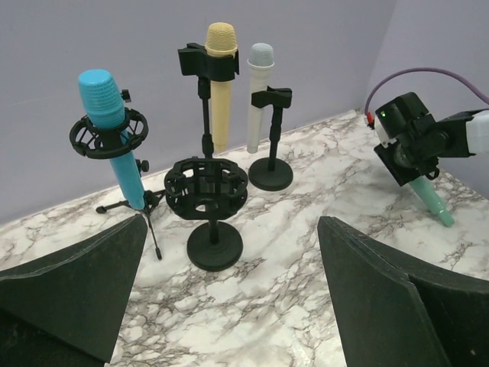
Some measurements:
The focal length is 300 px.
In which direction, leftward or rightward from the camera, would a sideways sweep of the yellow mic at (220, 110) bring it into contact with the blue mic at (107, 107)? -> Leftward
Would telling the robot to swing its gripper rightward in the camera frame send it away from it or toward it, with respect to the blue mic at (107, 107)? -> Away from it
